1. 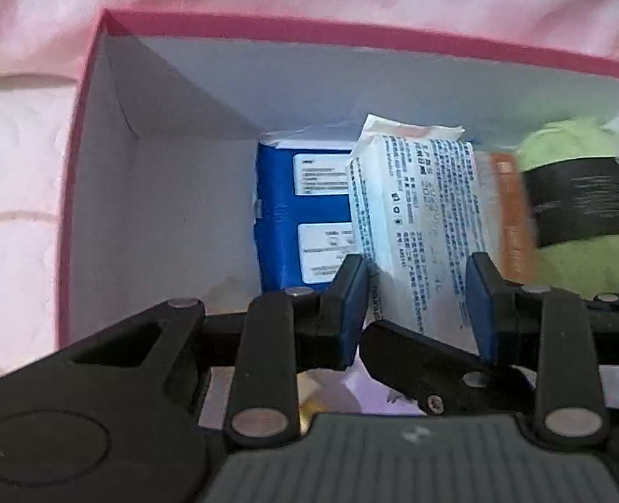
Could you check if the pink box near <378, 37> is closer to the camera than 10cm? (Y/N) N
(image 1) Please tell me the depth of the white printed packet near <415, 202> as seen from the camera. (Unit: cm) 15.8
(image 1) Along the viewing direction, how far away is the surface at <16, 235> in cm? 24.9
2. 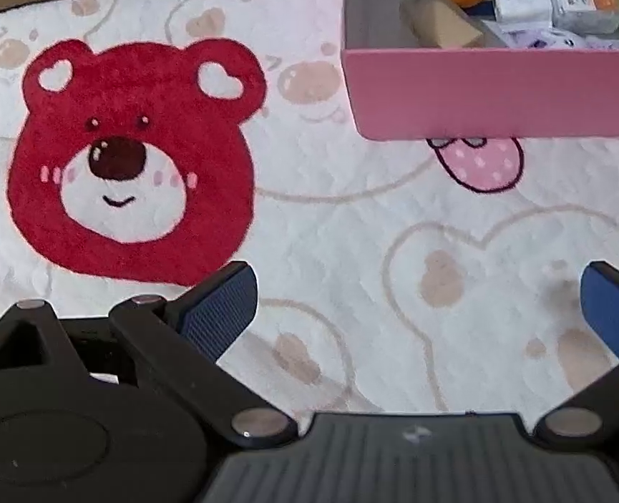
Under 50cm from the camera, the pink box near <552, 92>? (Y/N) Y
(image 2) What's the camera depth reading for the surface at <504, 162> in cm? 34.9
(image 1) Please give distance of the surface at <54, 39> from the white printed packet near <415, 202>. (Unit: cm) 18.2
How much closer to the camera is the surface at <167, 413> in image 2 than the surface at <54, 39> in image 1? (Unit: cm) 14.7
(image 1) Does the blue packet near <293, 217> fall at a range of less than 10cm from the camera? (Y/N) N
